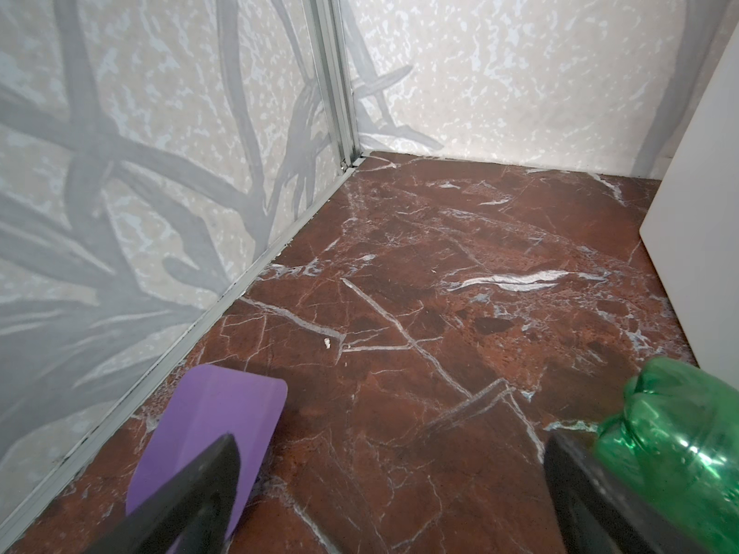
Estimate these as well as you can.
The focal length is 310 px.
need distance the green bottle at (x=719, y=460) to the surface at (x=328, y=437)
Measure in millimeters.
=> 174 mm
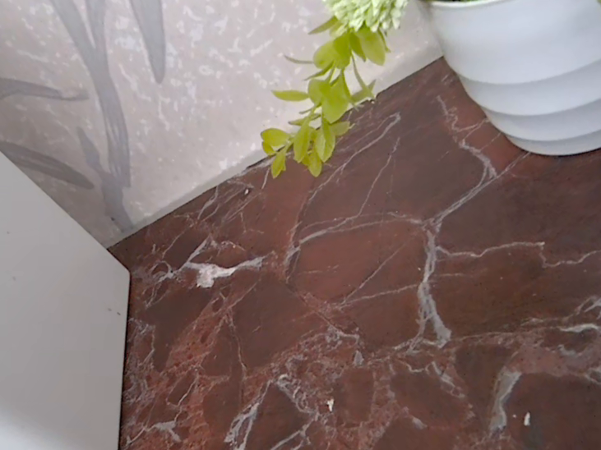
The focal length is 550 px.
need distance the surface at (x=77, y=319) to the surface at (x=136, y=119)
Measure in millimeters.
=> 198 mm
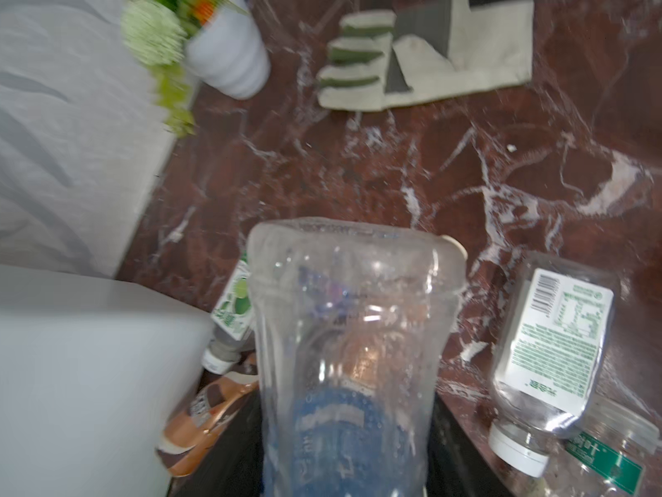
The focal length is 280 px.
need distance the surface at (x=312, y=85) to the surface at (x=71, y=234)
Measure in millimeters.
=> 449 mm
